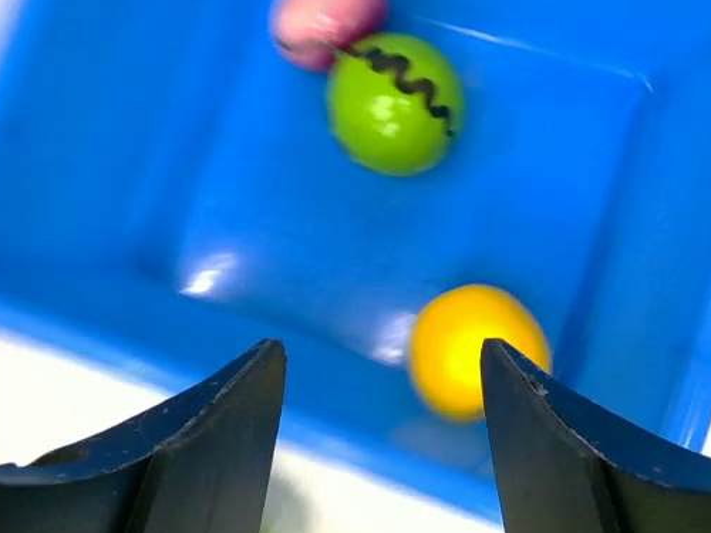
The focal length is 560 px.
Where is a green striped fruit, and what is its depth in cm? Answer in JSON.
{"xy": [396, 104], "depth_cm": 30.4}
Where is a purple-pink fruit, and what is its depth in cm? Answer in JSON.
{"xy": [327, 6], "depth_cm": 33.0}
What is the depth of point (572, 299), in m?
0.359
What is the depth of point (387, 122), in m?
0.306
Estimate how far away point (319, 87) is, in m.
0.391
